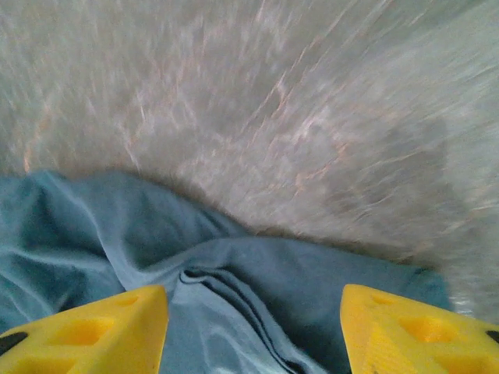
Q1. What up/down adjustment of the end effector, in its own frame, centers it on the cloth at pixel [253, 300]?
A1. 0.073 metres down

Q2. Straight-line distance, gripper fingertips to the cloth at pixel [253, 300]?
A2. 0.100 metres

